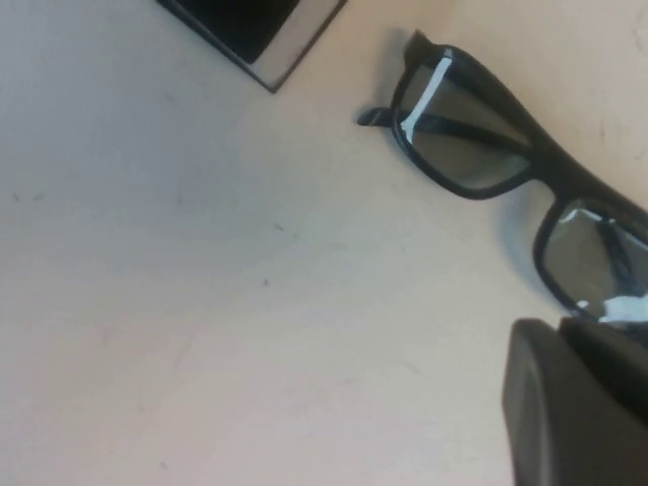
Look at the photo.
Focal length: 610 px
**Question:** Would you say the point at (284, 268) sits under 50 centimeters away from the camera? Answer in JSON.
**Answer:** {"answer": true}

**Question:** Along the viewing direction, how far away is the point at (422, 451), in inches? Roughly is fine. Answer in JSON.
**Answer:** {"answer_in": 10}

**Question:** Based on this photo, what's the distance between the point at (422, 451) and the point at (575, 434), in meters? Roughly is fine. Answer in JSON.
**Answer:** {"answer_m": 0.19}

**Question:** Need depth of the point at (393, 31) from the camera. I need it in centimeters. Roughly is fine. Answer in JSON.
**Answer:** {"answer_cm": 27}

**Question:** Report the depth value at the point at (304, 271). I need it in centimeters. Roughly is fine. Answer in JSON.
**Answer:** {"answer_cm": 27}

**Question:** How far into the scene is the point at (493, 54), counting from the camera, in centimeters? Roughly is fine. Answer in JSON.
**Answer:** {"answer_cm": 26}

